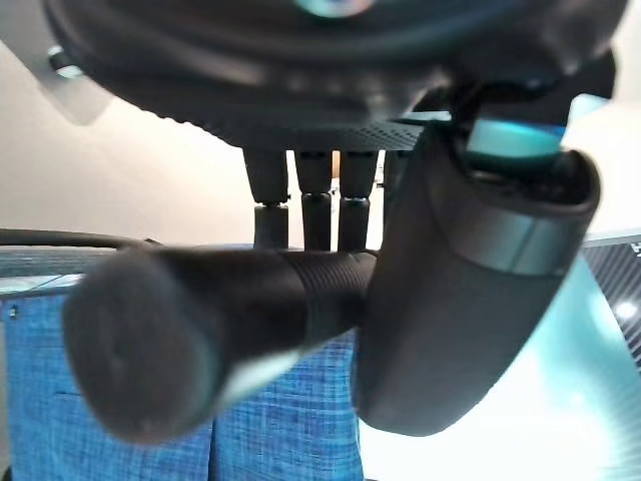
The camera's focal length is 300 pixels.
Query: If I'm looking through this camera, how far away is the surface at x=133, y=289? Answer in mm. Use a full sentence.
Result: The z-distance from the camera to the surface at x=133, y=289 is 39mm.
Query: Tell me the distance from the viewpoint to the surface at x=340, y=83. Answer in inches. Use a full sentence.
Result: The distance between the lens and the surface at x=340, y=83 is 1.8in.
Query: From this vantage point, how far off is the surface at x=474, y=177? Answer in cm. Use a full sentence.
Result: From where the picture was taken, the surface at x=474, y=177 is about 4.3cm away.
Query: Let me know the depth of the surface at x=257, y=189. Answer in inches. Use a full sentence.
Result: The distance from the camera to the surface at x=257, y=189 is 5.0in.
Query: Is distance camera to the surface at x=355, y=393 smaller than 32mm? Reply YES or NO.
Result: NO
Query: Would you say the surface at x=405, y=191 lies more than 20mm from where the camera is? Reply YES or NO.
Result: YES
